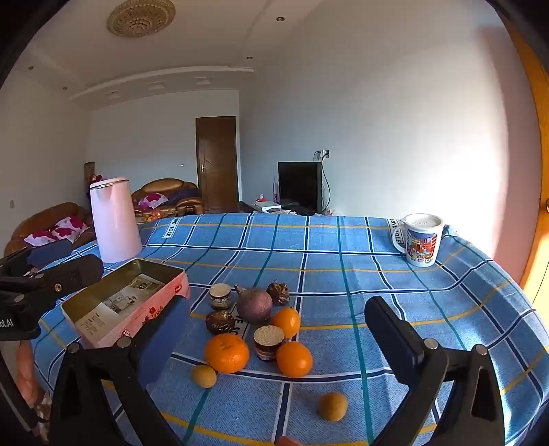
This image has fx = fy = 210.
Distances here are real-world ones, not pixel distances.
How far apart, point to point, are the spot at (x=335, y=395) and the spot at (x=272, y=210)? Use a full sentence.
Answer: The direct distance between the spot at (x=335, y=395) and the spot at (x=272, y=210) works out to 2132 millimeters.
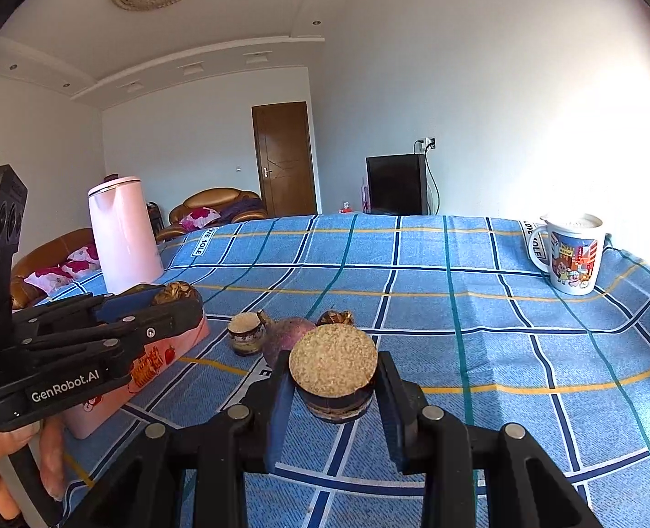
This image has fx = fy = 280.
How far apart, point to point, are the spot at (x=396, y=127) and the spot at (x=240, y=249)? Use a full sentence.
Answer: The direct distance between the spot at (x=396, y=127) and the spot at (x=240, y=249) works out to 1879 millimeters.
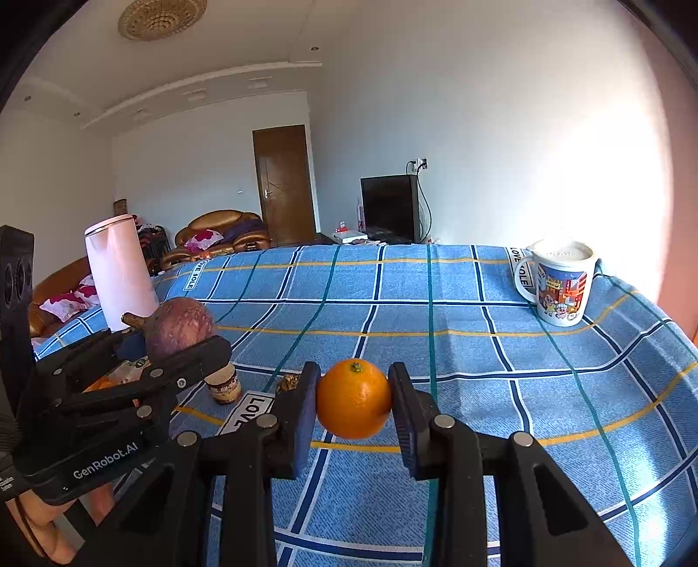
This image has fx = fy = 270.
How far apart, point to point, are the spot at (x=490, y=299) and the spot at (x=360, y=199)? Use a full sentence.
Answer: The direct distance between the spot at (x=490, y=299) and the spot at (x=360, y=199) works out to 2290 millimeters.
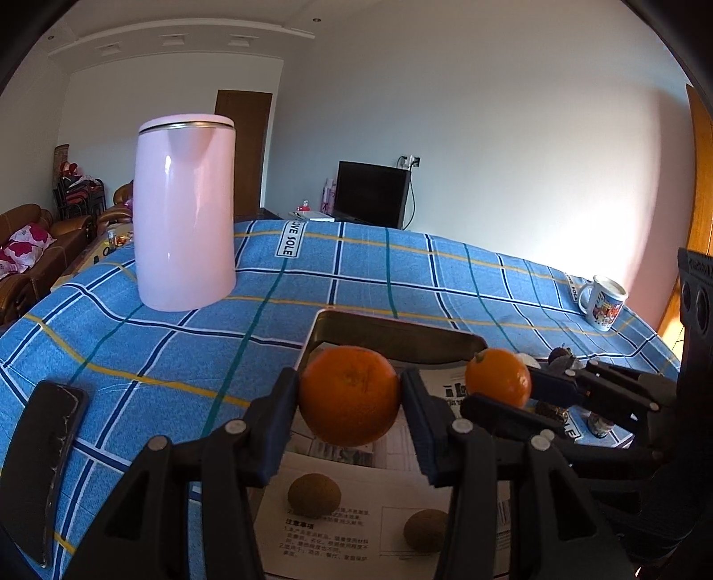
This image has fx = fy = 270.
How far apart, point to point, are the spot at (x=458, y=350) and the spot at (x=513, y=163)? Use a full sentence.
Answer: The direct distance between the spot at (x=458, y=350) and the spot at (x=513, y=163) works out to 1367 millimeters.
